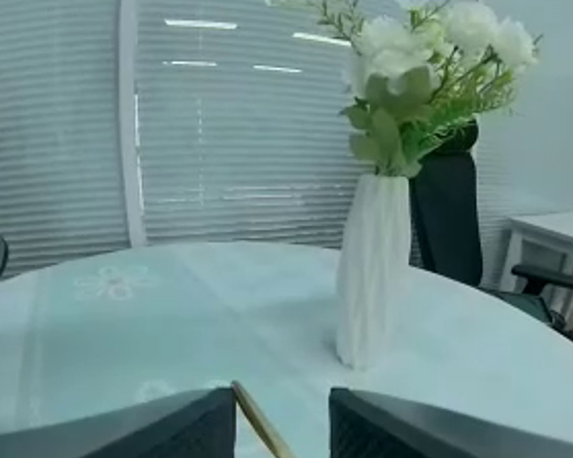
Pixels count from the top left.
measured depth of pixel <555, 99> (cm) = 115.0
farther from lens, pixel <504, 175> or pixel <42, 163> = pixel <504, 175>
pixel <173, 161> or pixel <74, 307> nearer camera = pixel <74, 307>
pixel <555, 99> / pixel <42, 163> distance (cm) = 197.4
